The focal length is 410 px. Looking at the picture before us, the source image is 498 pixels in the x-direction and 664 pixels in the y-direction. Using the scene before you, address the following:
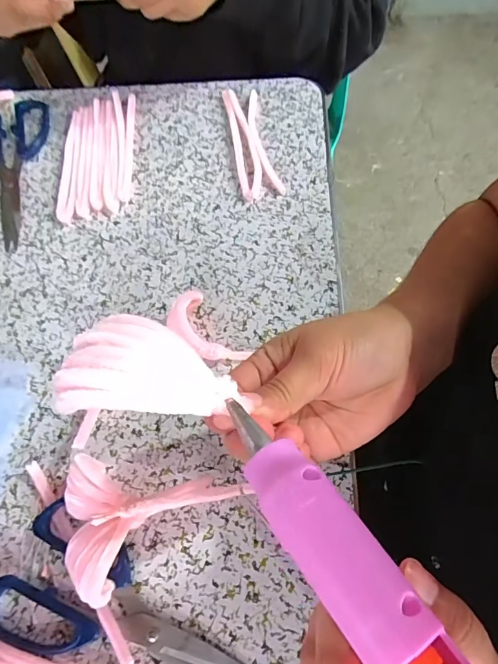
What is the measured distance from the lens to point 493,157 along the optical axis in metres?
1.26

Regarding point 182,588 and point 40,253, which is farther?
point 40,253

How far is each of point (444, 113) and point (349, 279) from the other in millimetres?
688

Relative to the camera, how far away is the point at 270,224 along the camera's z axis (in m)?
0.39

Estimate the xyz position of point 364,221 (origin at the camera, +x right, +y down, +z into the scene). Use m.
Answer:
(0.351, -0.312, 1.227)

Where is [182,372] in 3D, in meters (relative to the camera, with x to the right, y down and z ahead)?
(-0.022, 0.016, 0.151)

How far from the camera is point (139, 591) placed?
0.861ft

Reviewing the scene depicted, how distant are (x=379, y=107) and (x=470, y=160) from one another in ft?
1.14

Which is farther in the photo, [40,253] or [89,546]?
[40,253]

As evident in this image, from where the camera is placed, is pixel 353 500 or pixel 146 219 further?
pixel 146 219

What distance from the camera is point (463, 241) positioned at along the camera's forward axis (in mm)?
268

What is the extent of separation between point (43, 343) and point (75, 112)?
0.26 m

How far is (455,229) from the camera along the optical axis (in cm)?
28.2

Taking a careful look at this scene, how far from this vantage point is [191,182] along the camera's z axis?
1.412 ft

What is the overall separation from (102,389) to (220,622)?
20.4 cm

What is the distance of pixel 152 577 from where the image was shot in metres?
0.27

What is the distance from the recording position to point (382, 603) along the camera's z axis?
0.09 metres

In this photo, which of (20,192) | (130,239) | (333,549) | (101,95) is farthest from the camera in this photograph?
(101,95)

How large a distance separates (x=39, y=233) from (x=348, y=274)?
87.8 cm

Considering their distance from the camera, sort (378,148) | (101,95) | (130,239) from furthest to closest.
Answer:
(378,148) > (101,95) > (130,239)

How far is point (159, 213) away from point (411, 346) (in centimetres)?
29.2

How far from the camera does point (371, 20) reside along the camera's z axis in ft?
1.63

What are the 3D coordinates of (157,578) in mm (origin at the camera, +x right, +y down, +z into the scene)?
(-59, 165, 265)
